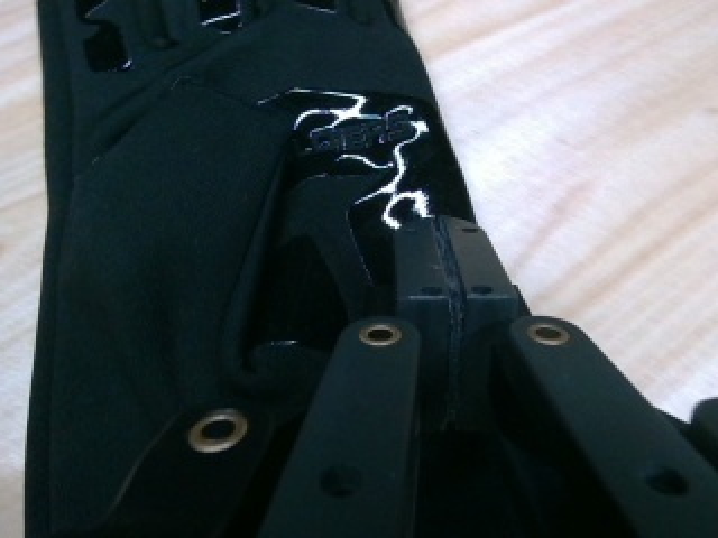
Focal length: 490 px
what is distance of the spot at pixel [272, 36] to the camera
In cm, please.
13.0 centimeters.
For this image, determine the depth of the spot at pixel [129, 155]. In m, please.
0.114 meters.
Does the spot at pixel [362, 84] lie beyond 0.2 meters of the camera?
No.
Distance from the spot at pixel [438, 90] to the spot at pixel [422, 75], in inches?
0.4 inches.
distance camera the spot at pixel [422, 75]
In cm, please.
12.5 centimeters.
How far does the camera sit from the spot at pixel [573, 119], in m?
0.128 meters.
